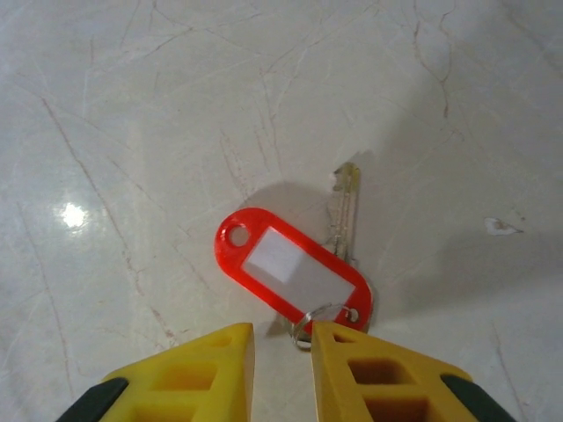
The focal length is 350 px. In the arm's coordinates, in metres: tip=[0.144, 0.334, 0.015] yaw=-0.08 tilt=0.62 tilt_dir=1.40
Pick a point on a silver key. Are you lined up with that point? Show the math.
Silver key: at (345, 215)
Going straight down, the gripper lands at: (281, 338)
Offset right in the picture ≈ 0.019 m
Offset up in the picture ≈ 0.036 m
Picture right, in the arm's axes = (cos(yaw), sin(yaw)) = (cos(-0.08), sin(-0.08)) = (0.997, -0.080)
Picture up, in the arm's axes = (-sin(yaw), cos(yaw)) = (0.080, 0.997)
Move = offset right * picture right + offset up * picture up = 0.019 * (0.997, -0.080) + 0.036 * (0.080, 0.997) = (0.022, 0.034) m
Target = tip + move = (0.144, 0.334) + (0.022, 0.034) = (0.166, 0.368) m
Length of the move = sqrt(0.022^2 + 0.034^2) = 0.040 m
Lined up (within 0.02 m)? 0.040 >= 0.02, so no
